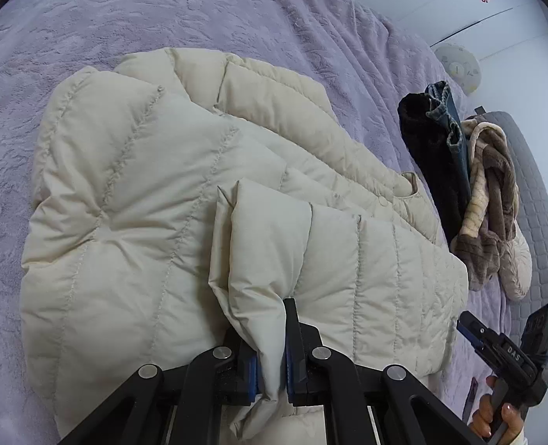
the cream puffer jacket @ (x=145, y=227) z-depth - 9 cm
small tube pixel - no small tube in this image
